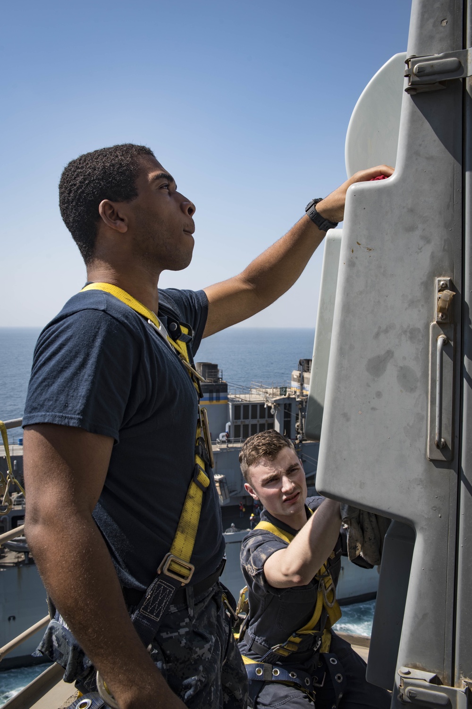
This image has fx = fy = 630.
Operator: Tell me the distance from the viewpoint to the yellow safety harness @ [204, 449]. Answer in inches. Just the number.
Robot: 52.0
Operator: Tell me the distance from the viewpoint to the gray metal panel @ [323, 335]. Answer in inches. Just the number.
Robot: 52.0
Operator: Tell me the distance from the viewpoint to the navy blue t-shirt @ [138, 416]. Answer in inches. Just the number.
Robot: 45.0
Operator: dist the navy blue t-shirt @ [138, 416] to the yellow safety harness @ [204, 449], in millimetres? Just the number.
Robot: 227
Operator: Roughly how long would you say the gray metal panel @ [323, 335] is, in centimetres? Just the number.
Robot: 44.3
